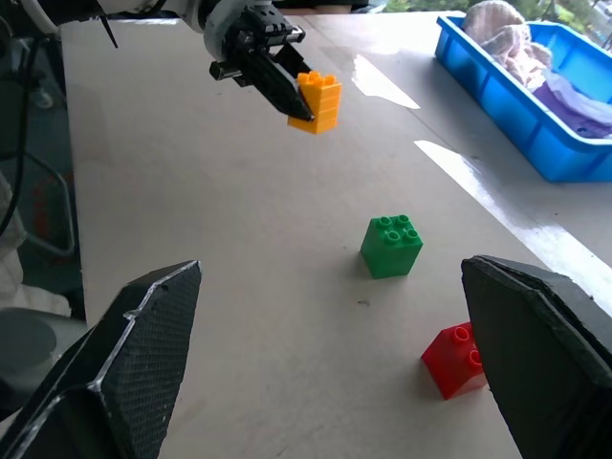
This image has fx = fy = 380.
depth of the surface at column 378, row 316 26.7 centimeters
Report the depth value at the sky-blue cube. not in this picture
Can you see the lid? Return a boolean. false
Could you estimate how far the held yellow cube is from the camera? 28.4 centimeters
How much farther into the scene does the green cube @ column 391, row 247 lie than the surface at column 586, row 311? 20.4 centimeters
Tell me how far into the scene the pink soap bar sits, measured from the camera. not in frame
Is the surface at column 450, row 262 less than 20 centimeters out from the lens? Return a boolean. false
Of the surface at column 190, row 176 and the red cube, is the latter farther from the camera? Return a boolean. false
